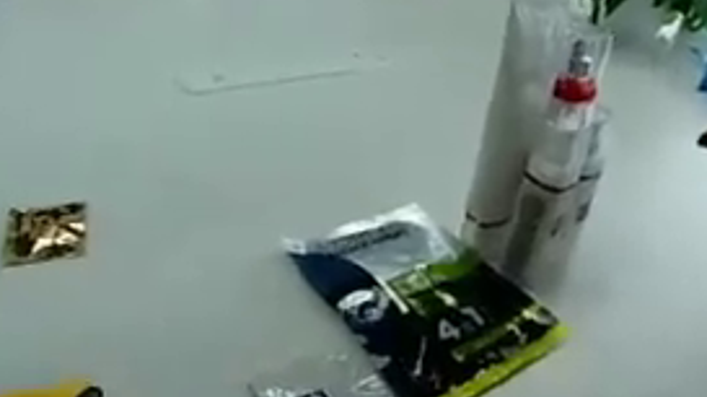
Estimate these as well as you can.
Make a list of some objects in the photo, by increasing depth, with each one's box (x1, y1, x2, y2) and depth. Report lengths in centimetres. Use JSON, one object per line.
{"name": "gold foil packet", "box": [3, 202, 88, 267], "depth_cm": 30.8}
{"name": "clear bottle with red cap", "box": [505, 42, 598, 285], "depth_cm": 33.5}

